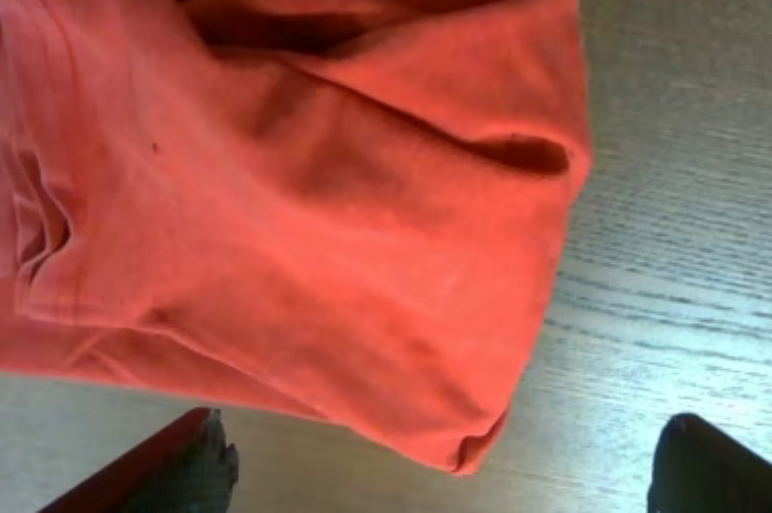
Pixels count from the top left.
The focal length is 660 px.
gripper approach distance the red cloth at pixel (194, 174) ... 0.098 m
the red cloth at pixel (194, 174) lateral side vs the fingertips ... left
